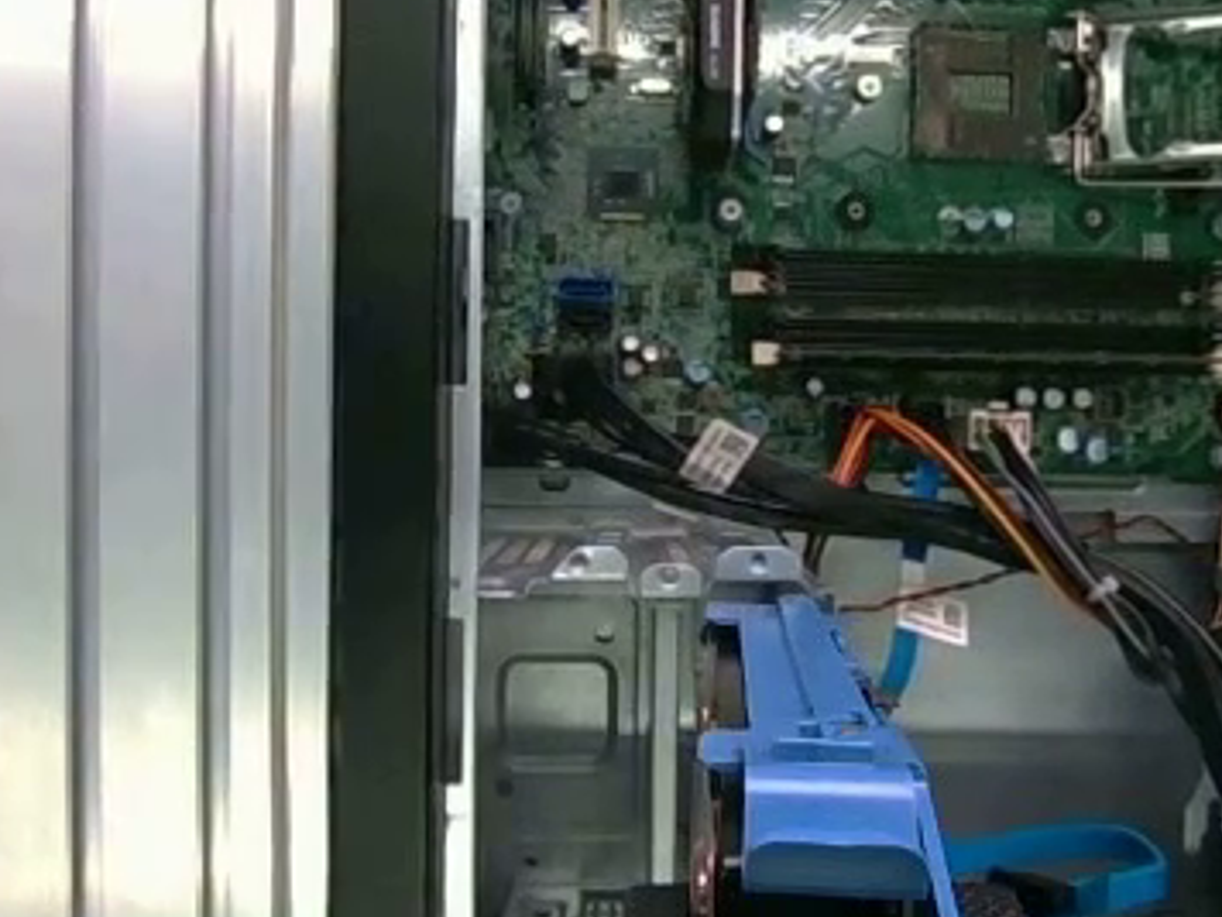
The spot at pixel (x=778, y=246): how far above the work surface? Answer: 2.2 centimeters.
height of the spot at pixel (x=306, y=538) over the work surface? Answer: 0.0 centimeters.
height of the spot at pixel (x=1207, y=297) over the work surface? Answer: 2.5 centimeters.
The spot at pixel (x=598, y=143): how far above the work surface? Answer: 1.5 centimeters.
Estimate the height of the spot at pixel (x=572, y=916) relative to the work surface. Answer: 2.2 centimeters.
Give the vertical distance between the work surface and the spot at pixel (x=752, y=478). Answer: 8.2 centimeters.
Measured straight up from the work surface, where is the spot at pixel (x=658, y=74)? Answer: 1.6 centimeters.
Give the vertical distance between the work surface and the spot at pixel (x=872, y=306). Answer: 2.0 centimeters.
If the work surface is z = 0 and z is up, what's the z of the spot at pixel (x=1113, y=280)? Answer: 1.6 centimeters.
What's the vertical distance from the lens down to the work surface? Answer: 43.2 centimeters.
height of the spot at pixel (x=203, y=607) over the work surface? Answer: 0.0 centimeters.
